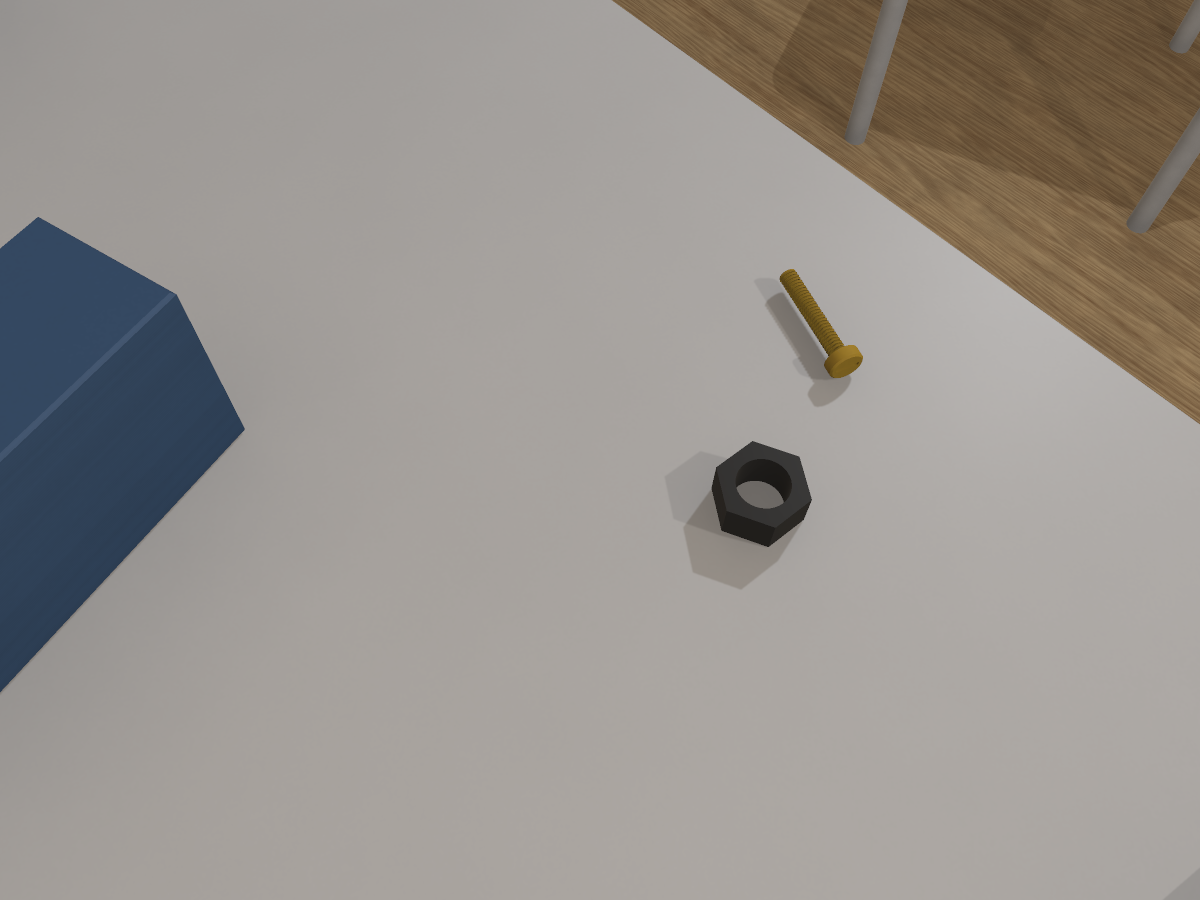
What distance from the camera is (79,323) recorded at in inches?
6.68

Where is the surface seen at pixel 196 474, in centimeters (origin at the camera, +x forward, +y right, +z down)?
(20.3, -7.7, 0.5)

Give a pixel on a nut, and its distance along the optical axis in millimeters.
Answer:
(770, 473), 203 millimeters

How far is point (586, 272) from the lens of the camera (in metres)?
0.233

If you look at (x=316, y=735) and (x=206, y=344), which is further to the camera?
(x=206, y=344)

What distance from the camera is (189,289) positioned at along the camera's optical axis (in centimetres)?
22.8

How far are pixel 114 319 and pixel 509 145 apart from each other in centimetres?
11.2

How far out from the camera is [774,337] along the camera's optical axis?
22.5 centimetres

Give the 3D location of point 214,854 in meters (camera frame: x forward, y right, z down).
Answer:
(0.170, -0.062, 0.065)

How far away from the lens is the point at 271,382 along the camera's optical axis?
0.216 m

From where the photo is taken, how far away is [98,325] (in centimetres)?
17.0

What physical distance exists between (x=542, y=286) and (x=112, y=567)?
0.334 feet

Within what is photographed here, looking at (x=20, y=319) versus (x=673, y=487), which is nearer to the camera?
(x=20, y=319)

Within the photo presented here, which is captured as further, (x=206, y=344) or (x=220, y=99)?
(x=220, y=99)

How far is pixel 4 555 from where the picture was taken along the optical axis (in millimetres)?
167

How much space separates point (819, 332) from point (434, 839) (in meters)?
0.123

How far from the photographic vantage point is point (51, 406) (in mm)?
162

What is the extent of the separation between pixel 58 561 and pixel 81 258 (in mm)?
51
